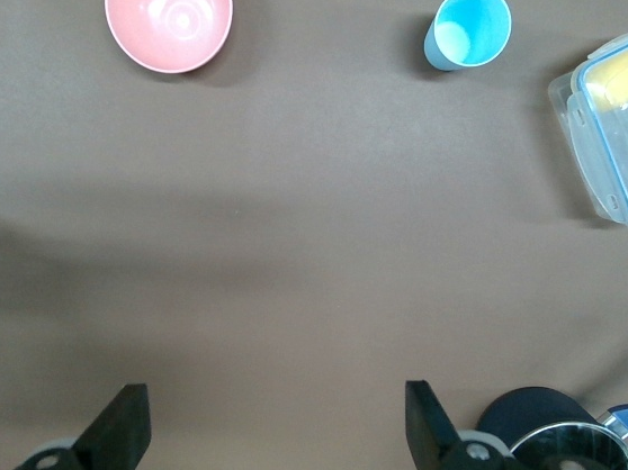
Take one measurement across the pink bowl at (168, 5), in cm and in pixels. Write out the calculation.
True size ≈ 13.1 cm
Opposite edges: (106, 15), (231, 15)
Apparent size = 231 − 106 = 125 px
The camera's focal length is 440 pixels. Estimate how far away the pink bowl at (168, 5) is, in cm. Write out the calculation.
Distance from the camera = focal length × true size / apparent size = 440 × 13.1 / 125 = 46.1 cm
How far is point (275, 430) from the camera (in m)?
0.604
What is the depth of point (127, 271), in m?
0.563
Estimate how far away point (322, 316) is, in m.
0.573
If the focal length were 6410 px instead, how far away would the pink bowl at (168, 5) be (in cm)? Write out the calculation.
Distance from the camera = focal length × true size / apparent size = 6410 × 13.1 / 125 = 671.8 cm
